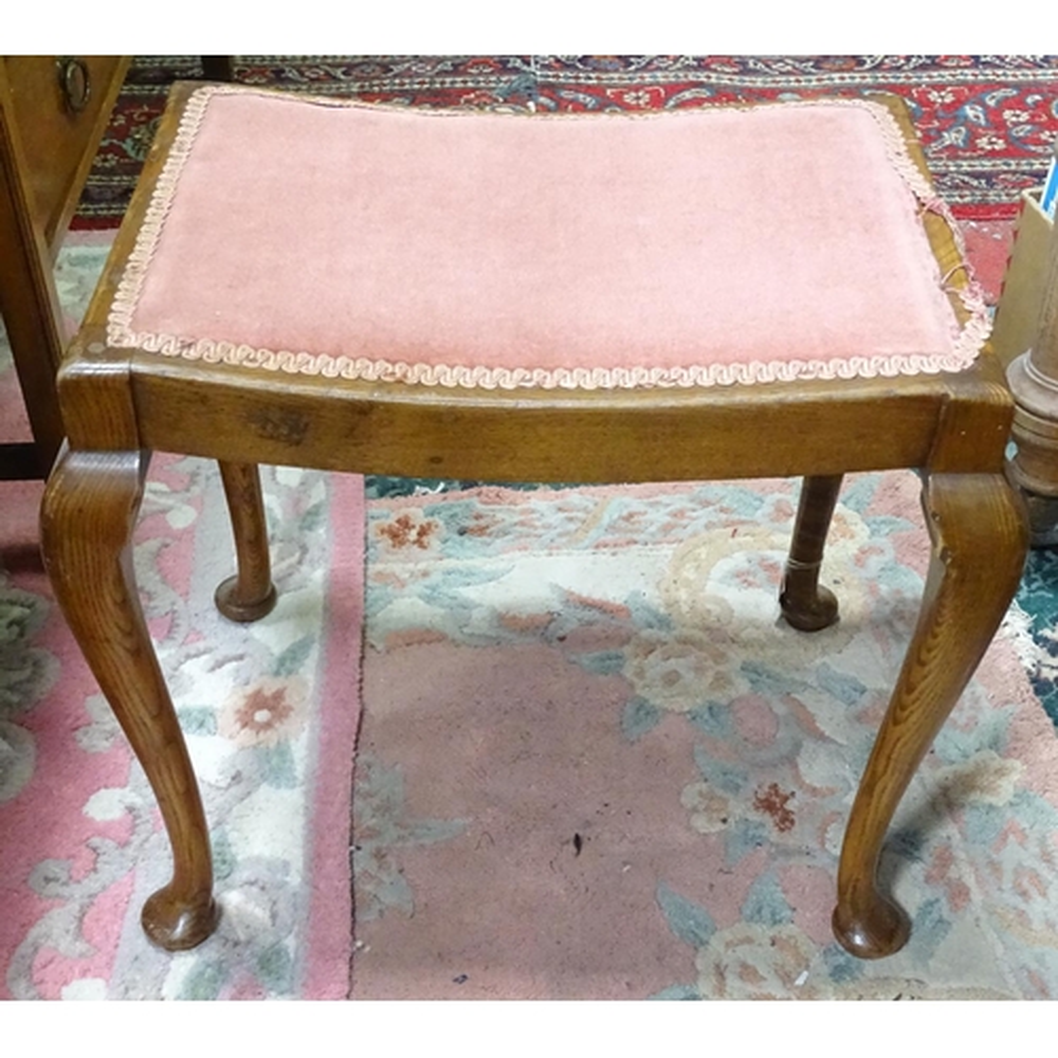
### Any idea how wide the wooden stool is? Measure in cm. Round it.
approximately 52 cm

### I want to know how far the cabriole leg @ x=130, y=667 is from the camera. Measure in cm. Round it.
approximately 118 cm

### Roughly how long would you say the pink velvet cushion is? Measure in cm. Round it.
approximately 49 cm

